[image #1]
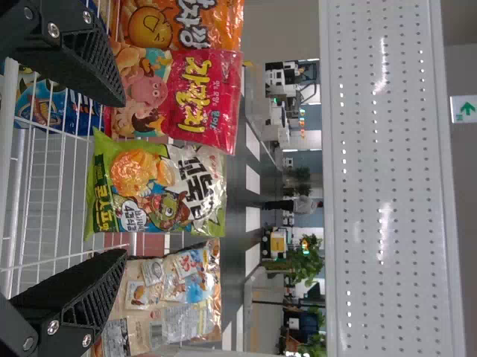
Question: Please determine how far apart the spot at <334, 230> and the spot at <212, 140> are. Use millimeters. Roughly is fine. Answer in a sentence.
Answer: Measured point to point, the spot at <334, 230> and the spot at <212, 140> are 245 mm apart.

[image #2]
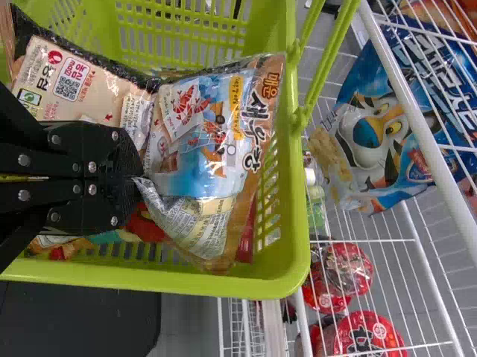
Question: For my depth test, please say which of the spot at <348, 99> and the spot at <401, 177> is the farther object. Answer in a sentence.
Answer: When the spot at <348, 99> and the spot at <401, 177> are compared by camera distance, the farther is the spot at <348, 99>.

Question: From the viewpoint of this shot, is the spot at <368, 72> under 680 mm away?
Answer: Yes.

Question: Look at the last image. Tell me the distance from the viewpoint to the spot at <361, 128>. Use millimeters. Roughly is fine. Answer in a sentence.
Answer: In camera coordinates, the spot at <361, 128> has a depth of 463 mm.

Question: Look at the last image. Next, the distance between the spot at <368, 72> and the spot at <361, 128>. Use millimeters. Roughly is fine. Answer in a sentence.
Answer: The 3D distance between the spot at <368, 72> and the spot at <361, 128> comes to 90 mm.

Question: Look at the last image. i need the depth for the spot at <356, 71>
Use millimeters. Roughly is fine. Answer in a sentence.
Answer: Relative to the camera, the spot at <356, 71> sits at a depth of 491 mm.

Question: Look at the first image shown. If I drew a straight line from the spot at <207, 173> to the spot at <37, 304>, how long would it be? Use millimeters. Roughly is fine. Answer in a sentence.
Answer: The distance of the spot at <207, 173> from the spot at <37, 304> is about 401 mm.

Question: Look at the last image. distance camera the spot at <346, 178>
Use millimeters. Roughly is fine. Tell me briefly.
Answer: The camera depth at the spot at <346, 178> is 487 mm.

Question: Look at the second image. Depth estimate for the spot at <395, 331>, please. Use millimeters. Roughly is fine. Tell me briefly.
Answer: The camera depth at the spot at <395, 331> is 501 mm.

